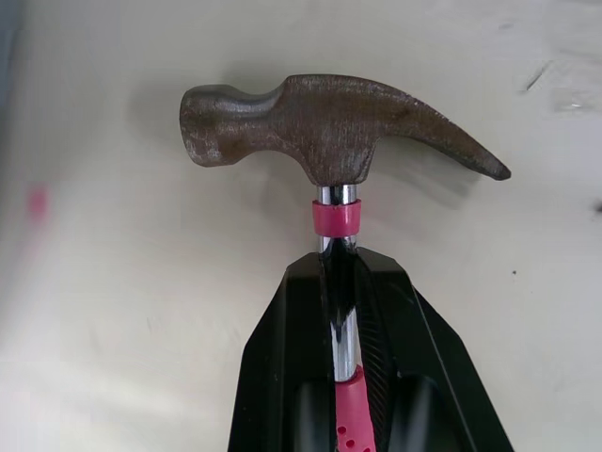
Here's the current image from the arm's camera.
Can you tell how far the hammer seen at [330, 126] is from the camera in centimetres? approximately 8.4 centimeters
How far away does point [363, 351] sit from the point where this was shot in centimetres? approximately 8.2 centimeters
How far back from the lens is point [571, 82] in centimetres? approximately 8.7 centimeters
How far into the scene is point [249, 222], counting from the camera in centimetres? approximately 10.8 centimeters
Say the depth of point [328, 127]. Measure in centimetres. approximately 8.4 centimeters
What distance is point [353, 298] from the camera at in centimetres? approximately 9.5 centimeters
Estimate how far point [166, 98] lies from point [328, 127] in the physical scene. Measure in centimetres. approximately 4.8 centimeters
